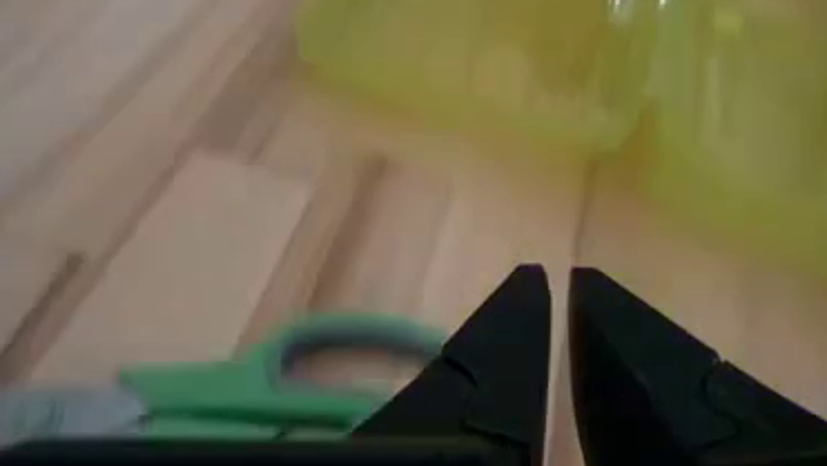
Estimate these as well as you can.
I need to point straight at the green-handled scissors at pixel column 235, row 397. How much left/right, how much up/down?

Translate 78 mm to the left and 60 mm down.

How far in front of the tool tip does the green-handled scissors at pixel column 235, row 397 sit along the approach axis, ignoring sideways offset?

About 58 mm.

